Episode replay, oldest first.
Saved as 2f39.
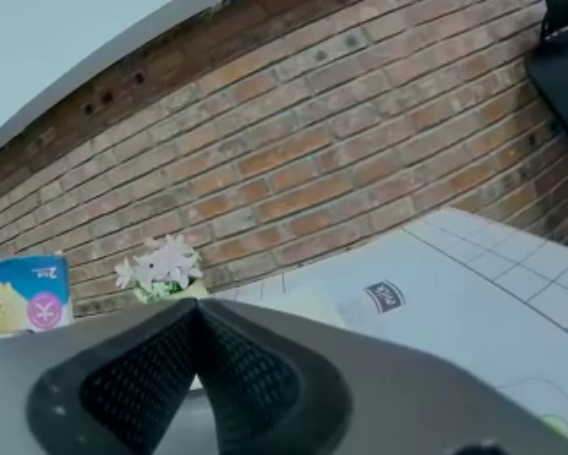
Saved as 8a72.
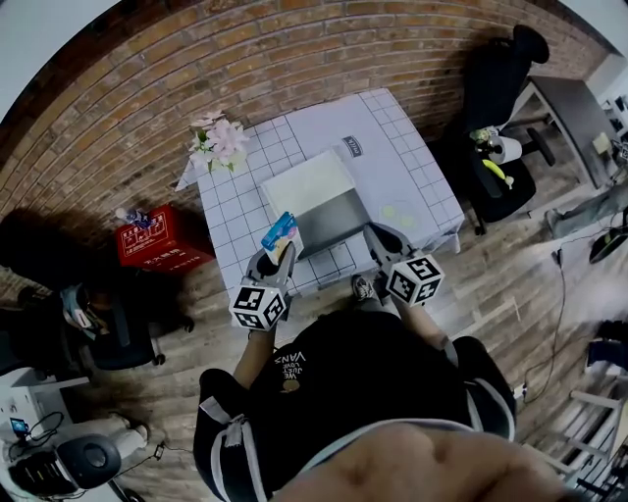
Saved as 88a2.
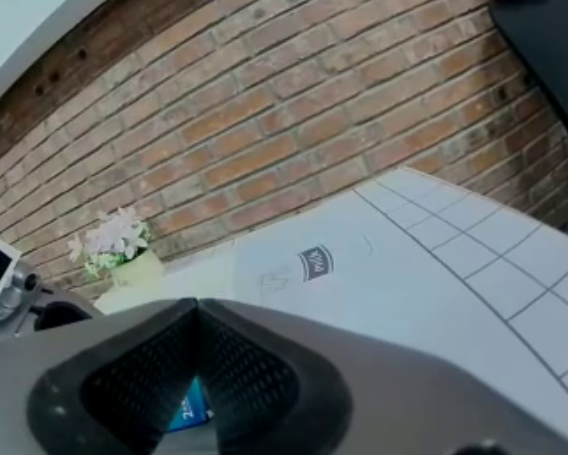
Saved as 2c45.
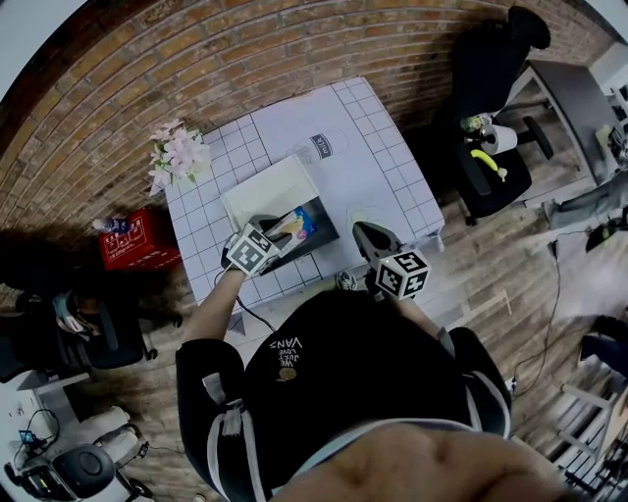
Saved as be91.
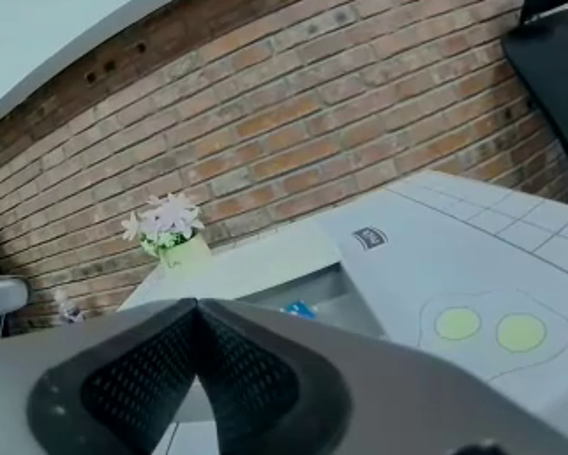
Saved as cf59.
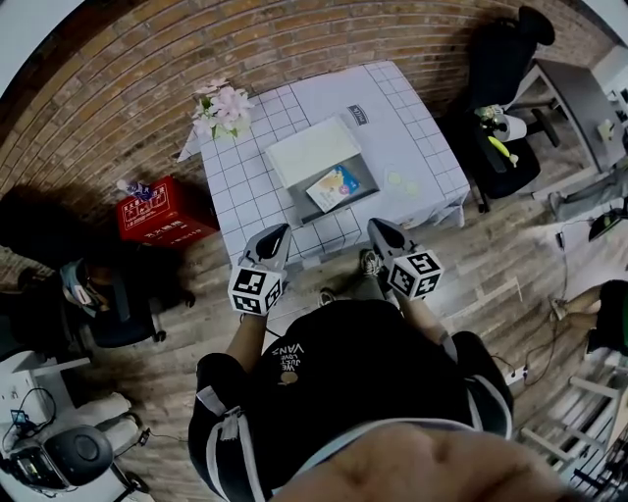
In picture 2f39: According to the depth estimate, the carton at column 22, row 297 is 0.150 m from the camera.
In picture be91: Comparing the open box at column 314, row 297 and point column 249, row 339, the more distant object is the open box at column 314, row 297.
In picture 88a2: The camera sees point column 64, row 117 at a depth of 0.529 m.
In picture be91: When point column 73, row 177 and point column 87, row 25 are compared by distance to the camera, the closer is point column 87, row 25.
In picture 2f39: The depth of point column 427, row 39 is 0.575 m.
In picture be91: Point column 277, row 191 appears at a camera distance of 0.722 m.
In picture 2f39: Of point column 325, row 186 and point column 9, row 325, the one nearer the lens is point column 9, row 325.
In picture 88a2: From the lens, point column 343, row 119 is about 0.582 m away.
